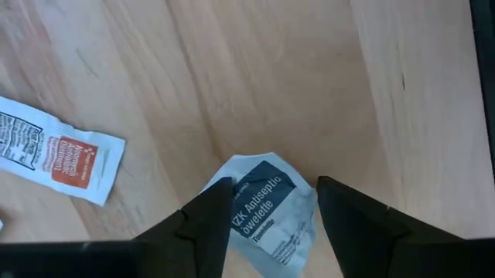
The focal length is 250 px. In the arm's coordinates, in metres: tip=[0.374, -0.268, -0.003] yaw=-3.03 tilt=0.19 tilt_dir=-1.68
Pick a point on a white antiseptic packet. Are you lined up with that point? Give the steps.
White antiseptic packet: at (267, 212)
Where the gripper would land: (272, 185)
Offset right in the image ≈ -0.003 m
Offset up in the image ≈ -0.010 m
Image right, in the arm's axes = (cos(yaw), sin(yaw)) = (cos(-3.03), sin(-3.03)) = (-0.994, -0.111)
Image up, in the arm's axes = (-sin(yaw), cos(yaw)) = (0.111, -0.994)
Move = offset right · image right + offset up · image up = -0.003 · (-0.994, -0.111) + (-0.010) · (0.111, -0.994) = (0.002, 0.010) m
Goal = tip + move = (0.374, -0.268) + (0.002, 0.010) = (0.376, -0.258) m
Length of the move = √(0.002² + 0.010²) = 0.010 m
Lined up (within 0.02 m)? 0.010 < 0.02, so yes
